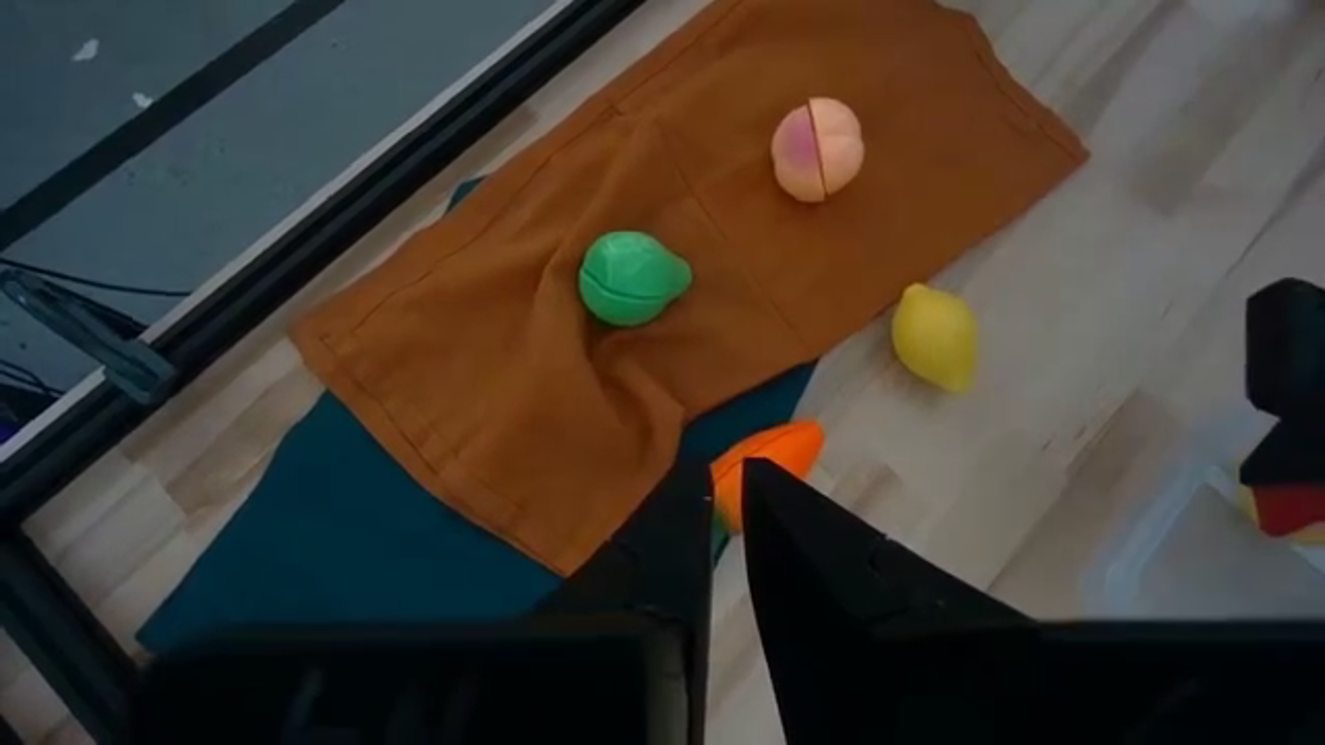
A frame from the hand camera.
**Were the green fruit at pixel x=632, y=272 swapped with the lemon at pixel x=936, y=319, would the green fruit at pixel x=632, y=272 move toward the left side of the frame?**
No

**If this image were displayed normally, would the lemon show up on the left or right half?**
Right

